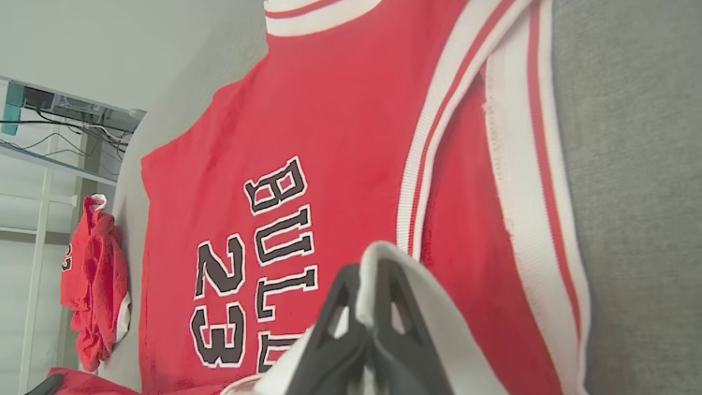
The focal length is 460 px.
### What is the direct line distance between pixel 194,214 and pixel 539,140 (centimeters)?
28.0

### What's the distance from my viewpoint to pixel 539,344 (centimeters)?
14.0

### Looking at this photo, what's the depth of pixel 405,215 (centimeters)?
18.8

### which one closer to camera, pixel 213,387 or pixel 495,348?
pixel 495,348

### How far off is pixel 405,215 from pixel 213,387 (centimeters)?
18.6

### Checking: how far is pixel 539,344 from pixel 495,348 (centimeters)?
1.5

